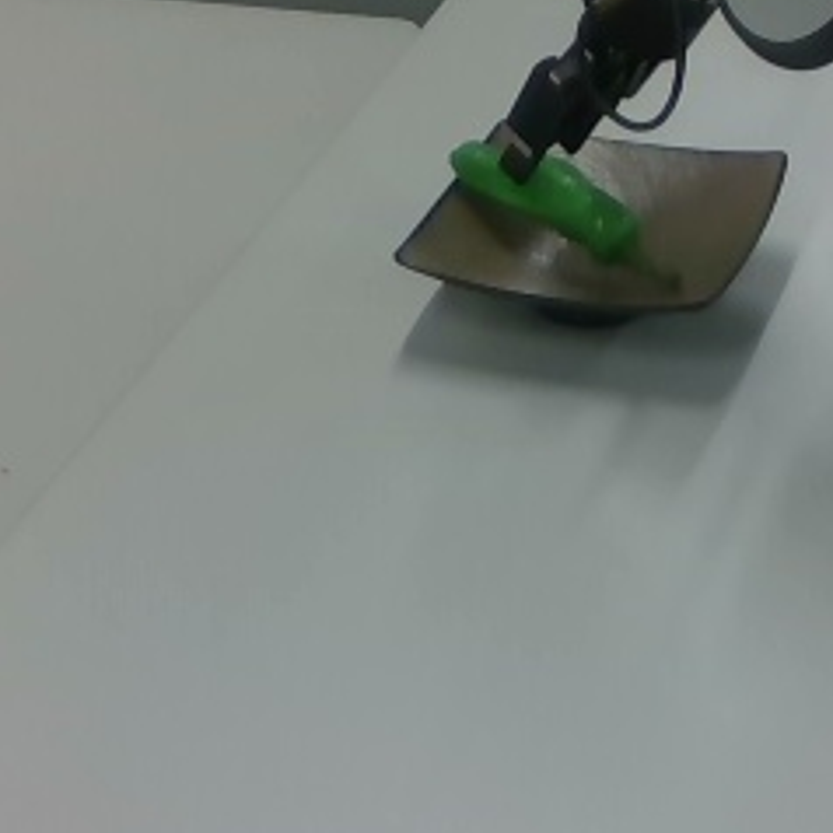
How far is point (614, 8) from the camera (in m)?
1.244
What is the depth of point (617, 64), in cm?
128.5
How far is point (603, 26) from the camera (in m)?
1.254
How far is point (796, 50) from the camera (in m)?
1.087
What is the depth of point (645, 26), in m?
1.241
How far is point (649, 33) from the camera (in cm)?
124.5
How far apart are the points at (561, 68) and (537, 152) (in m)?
0.081
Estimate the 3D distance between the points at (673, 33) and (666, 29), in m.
0.005
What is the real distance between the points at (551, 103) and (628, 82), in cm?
8.1
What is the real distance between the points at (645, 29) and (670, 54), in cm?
2.8
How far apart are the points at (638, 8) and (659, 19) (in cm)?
1.4
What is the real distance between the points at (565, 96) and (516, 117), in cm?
4.6
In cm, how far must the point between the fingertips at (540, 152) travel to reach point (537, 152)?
4.2
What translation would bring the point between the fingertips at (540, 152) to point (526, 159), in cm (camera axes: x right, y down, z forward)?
-1.2, 1.1, -4.0
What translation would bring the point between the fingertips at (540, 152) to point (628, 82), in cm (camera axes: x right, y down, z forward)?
5.1, -3.5, -4.8
